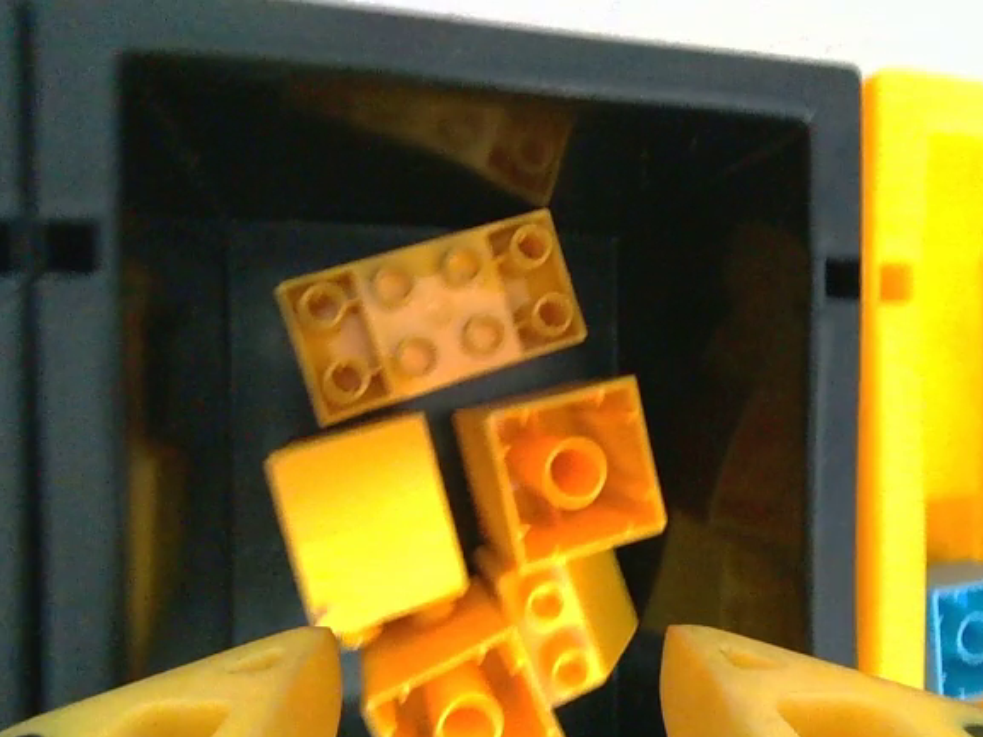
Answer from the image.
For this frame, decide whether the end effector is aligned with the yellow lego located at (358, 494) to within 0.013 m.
No.
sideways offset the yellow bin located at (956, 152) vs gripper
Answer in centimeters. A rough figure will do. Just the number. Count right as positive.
9
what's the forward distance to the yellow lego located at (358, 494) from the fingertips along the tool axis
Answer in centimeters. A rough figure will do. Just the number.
5
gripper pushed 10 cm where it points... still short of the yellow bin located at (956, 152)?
No.
